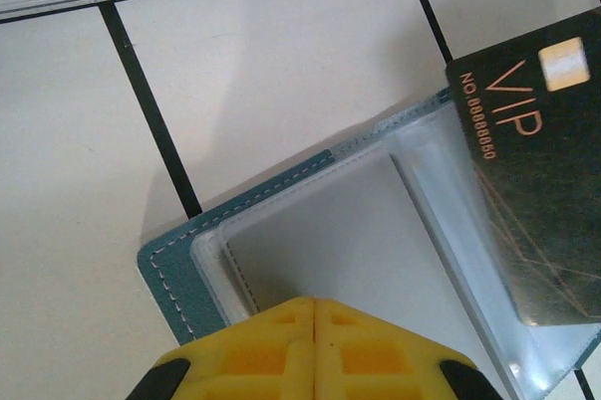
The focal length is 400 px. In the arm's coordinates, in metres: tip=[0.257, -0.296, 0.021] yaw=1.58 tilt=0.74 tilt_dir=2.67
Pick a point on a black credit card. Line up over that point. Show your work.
Black credit card: pixel (557, 164)
Where the gripper would land: (292, 311)
Offset right in the picture ≈ 0.059 m
Offset up in the picture ≈ 0.038 m
Picture right, in the arm's axes = (cos(yaw), sin(yaw)) = (cos(1.58), sin(1.58)) = (-0.009, 1.000)
Picture up, in the arm's axes = (-sin(yaw), cos(yaw)) = (-1.000, -0.009)
Move = offset right · picture right + offset up · picture up = 0.059 · (-0.009, 1.000) + 0.038 · (-1.000, -0.009) = (-0.039, 0.059) m
New position = tip + move = (0.257, -0.296) + (-0.039, 0.059) = (0.218, -0.237) m
Distance to move = √((-0.039)² + 0.059²) = 0.071 m
Lined up before moving (within 0.02 m)? 0.071 ≥ 0.02, so no
